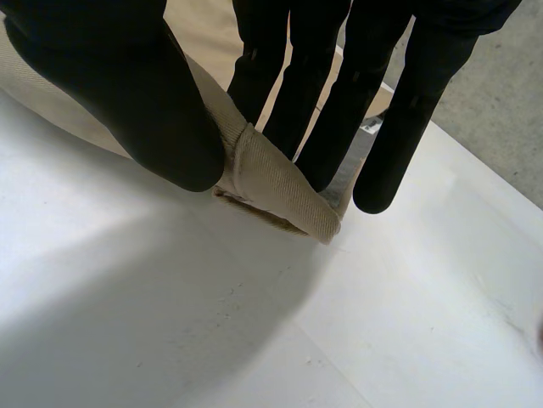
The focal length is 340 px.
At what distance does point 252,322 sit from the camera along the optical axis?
0.491 feet

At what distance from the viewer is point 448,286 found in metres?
0.25

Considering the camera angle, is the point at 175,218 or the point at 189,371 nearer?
the point at 189,371

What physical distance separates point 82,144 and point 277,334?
13.4cm

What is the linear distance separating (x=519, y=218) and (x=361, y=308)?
0.38 m

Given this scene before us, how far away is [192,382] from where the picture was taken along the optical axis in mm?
122

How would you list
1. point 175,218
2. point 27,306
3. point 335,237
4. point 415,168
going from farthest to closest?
point 415,168 > point 335,237 > point 175,218 > point 27,306

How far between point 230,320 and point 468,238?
27.4cm

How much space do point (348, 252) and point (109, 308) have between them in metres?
0.14

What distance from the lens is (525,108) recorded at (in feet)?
1.70

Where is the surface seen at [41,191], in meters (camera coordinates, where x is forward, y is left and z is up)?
(0.142, 0.098, 0.004)

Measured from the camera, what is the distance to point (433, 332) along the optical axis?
0.20m

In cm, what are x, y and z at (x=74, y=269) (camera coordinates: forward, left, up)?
(12.9, 7.5, -2.7)

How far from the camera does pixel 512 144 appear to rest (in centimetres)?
54.0

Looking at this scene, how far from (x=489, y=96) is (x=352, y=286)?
50.5 cm

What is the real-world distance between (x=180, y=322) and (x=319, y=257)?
0.09 m

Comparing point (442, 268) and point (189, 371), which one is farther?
point (442, 268)

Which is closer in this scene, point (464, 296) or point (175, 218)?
point (175, 218)

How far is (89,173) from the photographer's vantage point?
0.521 feet

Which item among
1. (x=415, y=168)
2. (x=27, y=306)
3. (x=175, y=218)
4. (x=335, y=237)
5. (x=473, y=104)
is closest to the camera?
(x=27, y=306)

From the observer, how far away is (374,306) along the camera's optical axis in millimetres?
194

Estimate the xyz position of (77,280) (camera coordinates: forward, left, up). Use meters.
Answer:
(0.127, 0.073, -0.030)

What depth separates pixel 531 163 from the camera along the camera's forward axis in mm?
536
